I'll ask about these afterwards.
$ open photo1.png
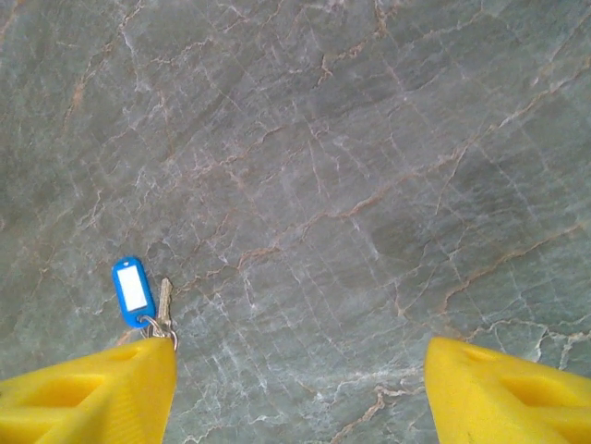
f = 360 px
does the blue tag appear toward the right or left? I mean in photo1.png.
Left.
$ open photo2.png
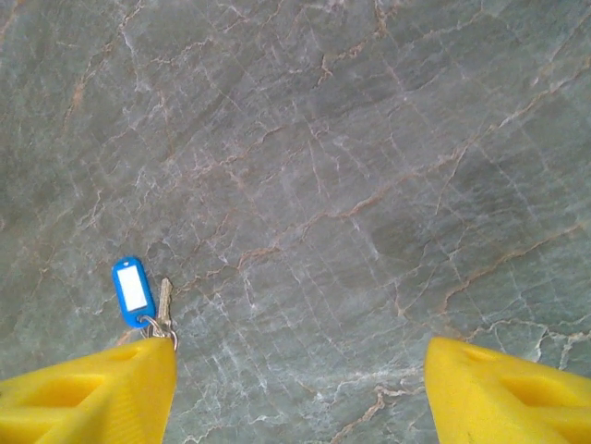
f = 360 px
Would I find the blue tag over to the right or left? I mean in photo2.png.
Left.
